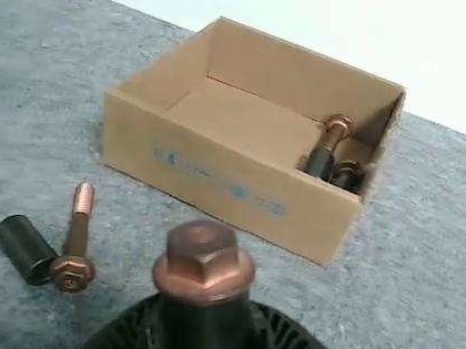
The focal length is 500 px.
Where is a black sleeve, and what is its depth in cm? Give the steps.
Pixel: (24, 248)
Endpoints: (11, 262), (42, 236)
Size in pixels = √((42 − 11)² + (262 − 236)²) = 40 px
Physical size ≈ 1.8 cm
Depth = focal length × physical size / size in pixels = 500 × 1.8 / 40 = 22.5 cm
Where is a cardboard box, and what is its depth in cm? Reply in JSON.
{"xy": [224, 185], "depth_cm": 27.2}
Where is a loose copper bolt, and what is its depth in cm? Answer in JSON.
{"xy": [76, 237], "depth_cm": 24.9}
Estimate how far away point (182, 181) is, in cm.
28.3
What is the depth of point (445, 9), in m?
0.391
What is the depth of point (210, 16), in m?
0.468
